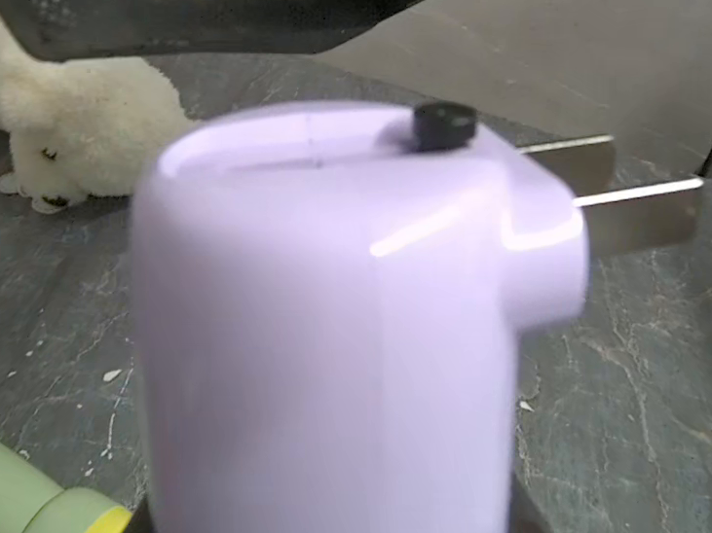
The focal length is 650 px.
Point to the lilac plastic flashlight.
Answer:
[332, 379]

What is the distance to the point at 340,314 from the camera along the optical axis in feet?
0.20

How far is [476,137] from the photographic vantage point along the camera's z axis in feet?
0.24

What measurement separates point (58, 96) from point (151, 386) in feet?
1.18

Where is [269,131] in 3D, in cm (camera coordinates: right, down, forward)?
(-1.0, -1.5, 7.2)

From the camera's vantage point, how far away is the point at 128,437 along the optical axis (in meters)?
0.34

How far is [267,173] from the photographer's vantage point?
0.06 meters

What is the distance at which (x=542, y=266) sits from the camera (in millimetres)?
63

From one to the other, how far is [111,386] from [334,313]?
33.0cm

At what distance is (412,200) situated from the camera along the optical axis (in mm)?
61

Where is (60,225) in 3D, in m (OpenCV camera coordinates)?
(-0.197, -0.028, 0.434)

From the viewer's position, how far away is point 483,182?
2.49 inches

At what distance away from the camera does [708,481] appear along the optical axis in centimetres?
38.4

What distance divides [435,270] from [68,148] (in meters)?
0.38
